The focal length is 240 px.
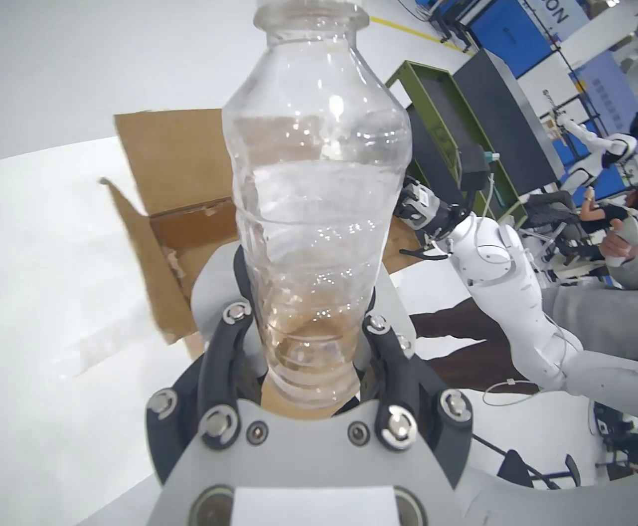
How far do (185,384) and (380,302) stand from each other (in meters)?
0.078

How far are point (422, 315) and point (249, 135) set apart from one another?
4.157 feet

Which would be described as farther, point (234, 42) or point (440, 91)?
point (234, 42)

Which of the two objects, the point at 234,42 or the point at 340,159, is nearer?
the point at 340,159

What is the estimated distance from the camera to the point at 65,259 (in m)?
0.379

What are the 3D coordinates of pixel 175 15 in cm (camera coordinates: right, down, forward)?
(-86.4, -160.4, 137.1)

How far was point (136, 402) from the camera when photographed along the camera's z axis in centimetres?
37.7

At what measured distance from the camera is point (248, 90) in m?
0.064

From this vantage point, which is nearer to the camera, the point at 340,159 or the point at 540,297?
the point at 340,159

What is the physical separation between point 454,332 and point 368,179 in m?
1.127

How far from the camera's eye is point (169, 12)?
1.358 meters

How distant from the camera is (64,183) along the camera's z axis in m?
0.402

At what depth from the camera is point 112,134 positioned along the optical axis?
1.021 meters

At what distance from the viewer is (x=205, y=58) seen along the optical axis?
139.0cm

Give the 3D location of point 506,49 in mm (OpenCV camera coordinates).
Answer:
(3263, -3622, 3541)

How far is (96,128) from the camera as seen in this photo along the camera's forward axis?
0.993m

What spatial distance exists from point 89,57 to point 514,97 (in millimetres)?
2069

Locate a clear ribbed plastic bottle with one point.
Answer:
(319, 200)
